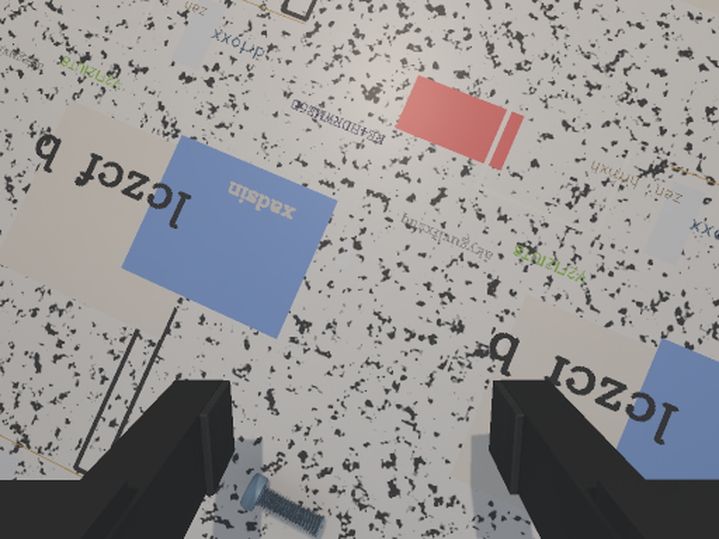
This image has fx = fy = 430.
How much reach is still needed along the approach axis to get level with the bolt? In millimeters, please. Leave out the unit.
23
How much reach is still needed along the approach axis to get level with pixel (417, 111)? In millimeters, please. Leave out the unit.
67
How much reach is still needed along the approach axis to get level with pixel (513, 529)? In millimeters, please. Leave out the unit.
24
How much reach is still needed along the approach axis to get level with pixel (169, 63)? In millimeters, please. Leave out the unit.
79
